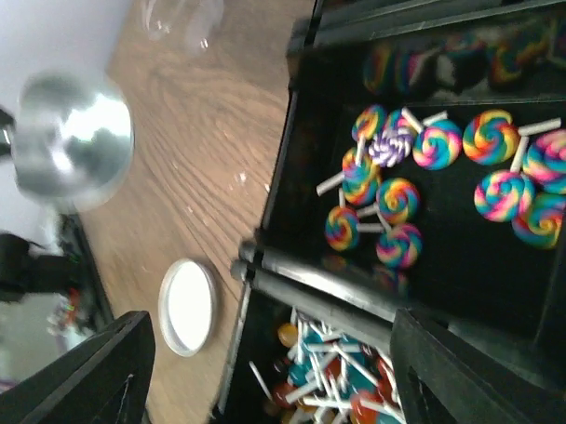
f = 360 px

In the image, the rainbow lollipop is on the right.
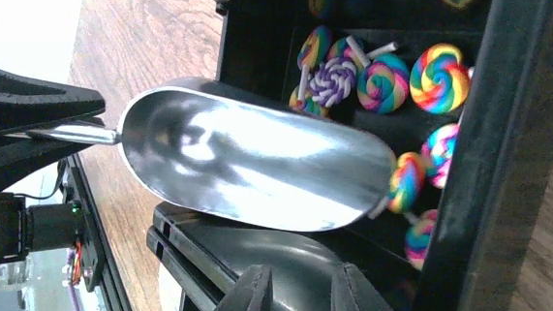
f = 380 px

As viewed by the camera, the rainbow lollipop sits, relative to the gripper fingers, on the right.
